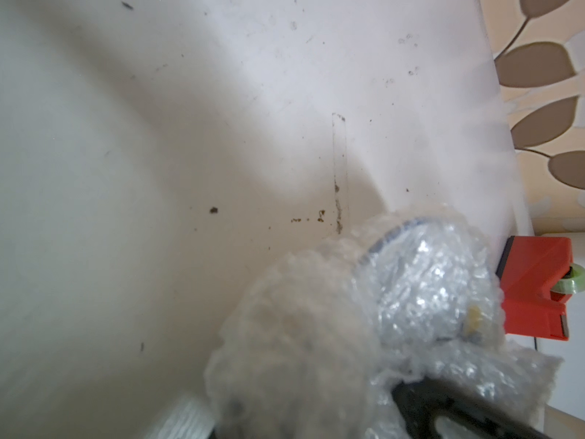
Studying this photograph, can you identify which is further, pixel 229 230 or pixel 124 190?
pixel 229 230

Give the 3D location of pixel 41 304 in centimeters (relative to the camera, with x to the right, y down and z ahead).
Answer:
(-6.9, 2.2, 6.4)

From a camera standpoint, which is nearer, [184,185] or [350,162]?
[184,185]

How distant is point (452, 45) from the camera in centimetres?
28.0

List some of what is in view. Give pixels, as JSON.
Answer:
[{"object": "wrap", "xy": [313, 342]}]

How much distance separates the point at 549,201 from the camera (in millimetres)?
522

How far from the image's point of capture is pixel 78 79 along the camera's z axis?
7.0 centimetres

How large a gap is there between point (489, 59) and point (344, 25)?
0.38 meters

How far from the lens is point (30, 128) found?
0.208 feet

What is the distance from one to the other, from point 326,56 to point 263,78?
0.05 m

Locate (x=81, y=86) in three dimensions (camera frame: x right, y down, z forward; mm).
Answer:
(-63, -37, 71)

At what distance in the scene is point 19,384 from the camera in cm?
6.2

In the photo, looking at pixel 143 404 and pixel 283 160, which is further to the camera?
pixel 283 160

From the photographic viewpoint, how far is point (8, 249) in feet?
0.20

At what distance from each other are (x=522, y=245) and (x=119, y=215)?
51.0cm

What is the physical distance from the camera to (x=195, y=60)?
0.09m

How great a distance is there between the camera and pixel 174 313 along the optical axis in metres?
0.09

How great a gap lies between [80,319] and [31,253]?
0.02 metres
